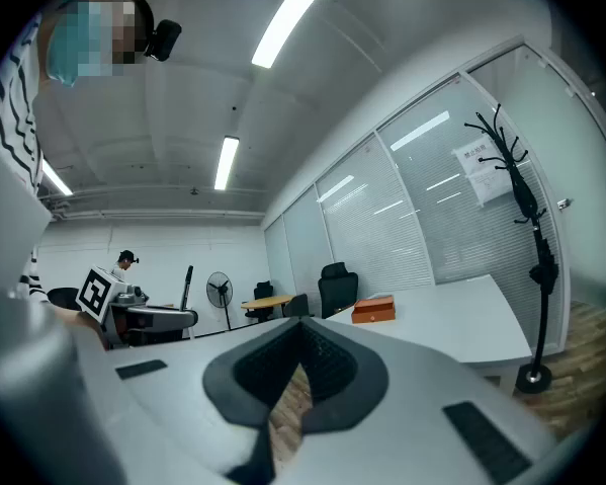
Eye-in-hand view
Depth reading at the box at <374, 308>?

The camera sees the box at <374, 308> at a depth of 0.86 m.

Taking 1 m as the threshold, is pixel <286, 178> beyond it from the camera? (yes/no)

yes

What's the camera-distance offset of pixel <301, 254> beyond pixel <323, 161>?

Relative to pixel <323, 161>, pixel <301, 254> is further back by 0.53 m.

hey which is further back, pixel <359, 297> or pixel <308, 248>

Of pixel <359, 297> and pixel <308, 248>, the one farther from the camera is pixel <308, 248>.

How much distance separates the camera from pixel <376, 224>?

The range from the camera to pixel <376, 224> is 1.49 m.

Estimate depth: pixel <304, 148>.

From where the picture was taken, pixel <304, 148> is about 2.40 m away.

